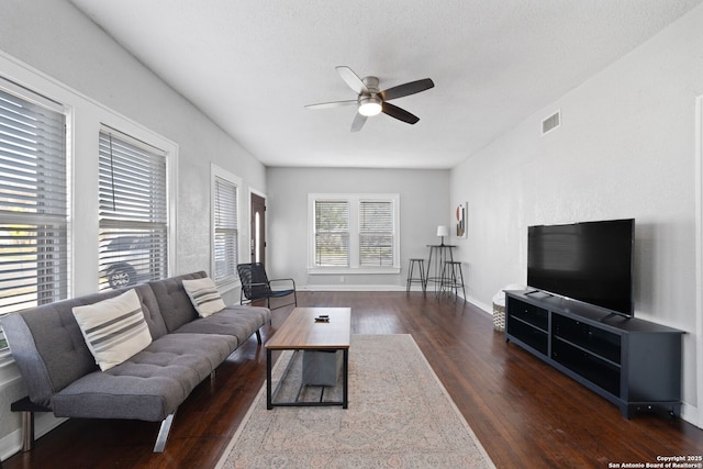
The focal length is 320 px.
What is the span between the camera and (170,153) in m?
3.40

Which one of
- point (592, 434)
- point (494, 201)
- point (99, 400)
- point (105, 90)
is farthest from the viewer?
point (494, 201)

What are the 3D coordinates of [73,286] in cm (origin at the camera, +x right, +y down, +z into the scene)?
(-192, 36, 222)

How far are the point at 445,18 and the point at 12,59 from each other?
8.63ft

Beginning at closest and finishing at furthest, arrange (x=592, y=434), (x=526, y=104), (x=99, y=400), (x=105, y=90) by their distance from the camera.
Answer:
(x=99, y=400), (x=592, y=434), (x=105, y=90), (x=526, y=104)

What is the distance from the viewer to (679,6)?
2.11m

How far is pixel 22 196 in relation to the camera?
6.29 ft

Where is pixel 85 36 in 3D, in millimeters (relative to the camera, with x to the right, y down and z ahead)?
(-1902, -1412, 2295)

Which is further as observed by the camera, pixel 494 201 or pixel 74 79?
pixel 494 201

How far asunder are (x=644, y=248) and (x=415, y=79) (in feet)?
7.82

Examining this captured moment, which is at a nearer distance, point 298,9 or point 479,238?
point 298,9

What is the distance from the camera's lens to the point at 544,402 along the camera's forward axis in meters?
2.42

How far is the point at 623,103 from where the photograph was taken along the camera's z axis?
8.80 feet

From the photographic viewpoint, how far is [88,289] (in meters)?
2.35

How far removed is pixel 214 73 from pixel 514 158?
3.87 meters

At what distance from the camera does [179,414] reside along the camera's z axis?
2.26 meters

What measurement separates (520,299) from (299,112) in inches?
131

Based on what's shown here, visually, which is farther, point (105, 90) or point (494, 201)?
point (494, 201)

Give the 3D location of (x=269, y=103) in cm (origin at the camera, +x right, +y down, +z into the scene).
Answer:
(-94, -151, 370)

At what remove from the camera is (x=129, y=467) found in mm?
1730

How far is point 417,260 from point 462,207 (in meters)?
1.54

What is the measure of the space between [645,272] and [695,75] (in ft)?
4.61

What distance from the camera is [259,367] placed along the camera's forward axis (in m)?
3.08
